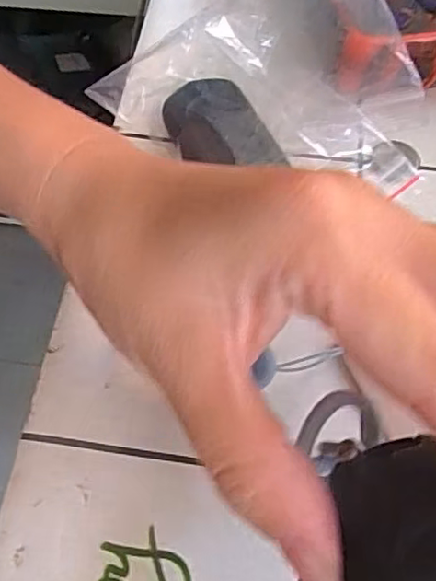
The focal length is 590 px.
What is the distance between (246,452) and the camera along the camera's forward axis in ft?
0.399

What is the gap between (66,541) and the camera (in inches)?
7.00

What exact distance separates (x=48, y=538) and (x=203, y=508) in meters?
0.044

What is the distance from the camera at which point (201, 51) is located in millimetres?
220

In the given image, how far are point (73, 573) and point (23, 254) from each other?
0.908 metres

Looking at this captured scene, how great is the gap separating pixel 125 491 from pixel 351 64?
17.1 centimetres

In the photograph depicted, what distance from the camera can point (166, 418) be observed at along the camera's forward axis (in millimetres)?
193

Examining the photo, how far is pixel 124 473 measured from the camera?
0.186m

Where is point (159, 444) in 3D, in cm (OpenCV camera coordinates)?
(-1.8, 4.5, 19.0)

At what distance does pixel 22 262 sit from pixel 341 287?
971 millimetres

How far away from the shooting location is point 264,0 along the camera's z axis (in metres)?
0.228

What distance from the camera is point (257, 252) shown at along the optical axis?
0.385 feet

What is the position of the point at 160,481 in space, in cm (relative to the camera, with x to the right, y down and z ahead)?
(-1.8, 5.4, 18.6)

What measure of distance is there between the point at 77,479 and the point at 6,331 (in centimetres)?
84.9

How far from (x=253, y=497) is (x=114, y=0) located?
584mm

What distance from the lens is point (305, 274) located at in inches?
4.47

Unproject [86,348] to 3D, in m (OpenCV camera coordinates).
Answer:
(-0.044, 0.017, 0.200)

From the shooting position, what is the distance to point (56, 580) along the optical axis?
0.174 m
